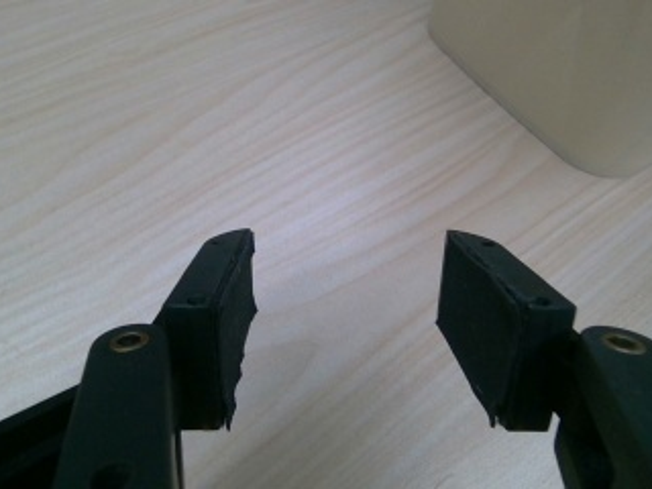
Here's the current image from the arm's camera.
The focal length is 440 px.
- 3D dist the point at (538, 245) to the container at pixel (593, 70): 7.4 cm.
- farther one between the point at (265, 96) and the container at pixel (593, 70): The point at (265, 96).
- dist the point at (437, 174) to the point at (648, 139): 8.6 cm.
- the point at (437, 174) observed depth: 20.3 cm.
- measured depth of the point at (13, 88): 21.2 cm.
